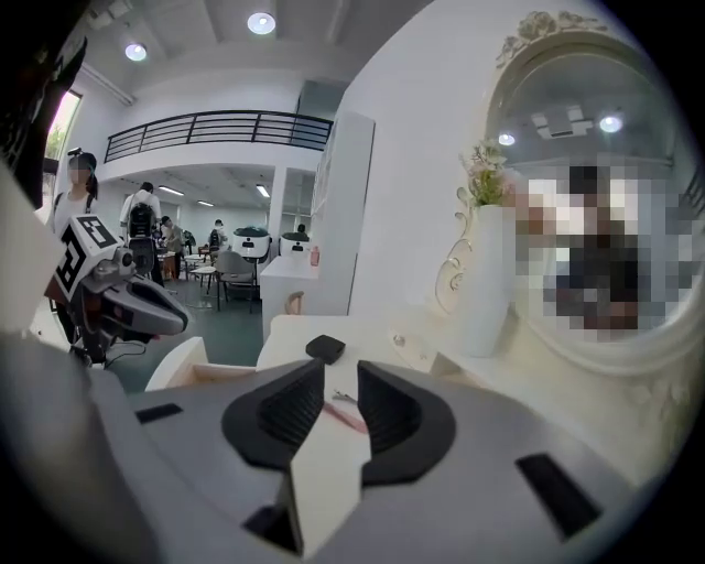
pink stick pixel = (349, 418)
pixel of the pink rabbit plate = Can't see any pink rabbit plate
